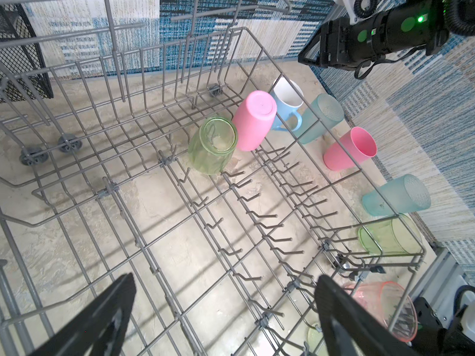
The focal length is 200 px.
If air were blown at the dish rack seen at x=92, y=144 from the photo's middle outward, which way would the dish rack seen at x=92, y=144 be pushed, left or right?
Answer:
Left.
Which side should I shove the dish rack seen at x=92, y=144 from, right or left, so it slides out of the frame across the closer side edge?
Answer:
Right.
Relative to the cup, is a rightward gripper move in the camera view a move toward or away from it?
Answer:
Toward.
